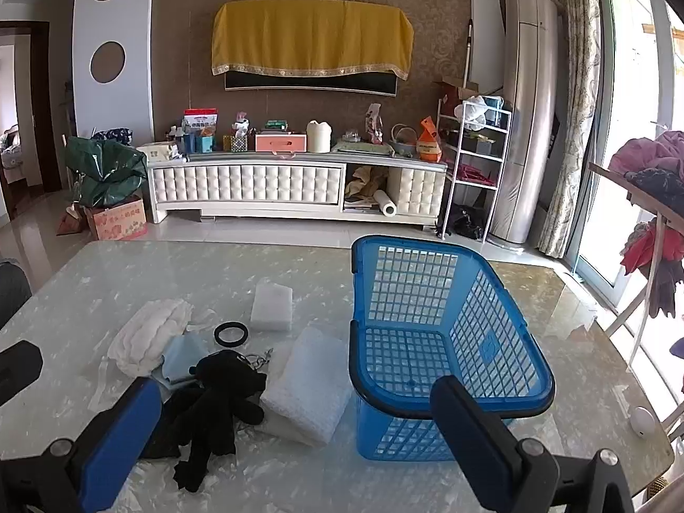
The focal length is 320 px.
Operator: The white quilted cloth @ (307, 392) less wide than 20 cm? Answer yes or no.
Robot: yes
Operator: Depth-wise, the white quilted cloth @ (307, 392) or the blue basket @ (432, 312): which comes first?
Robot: Measured from the camera, the closer of the white quilted cloth @ (307, 392) and the blue basket @ (432, 312) is the white quilted cloth.
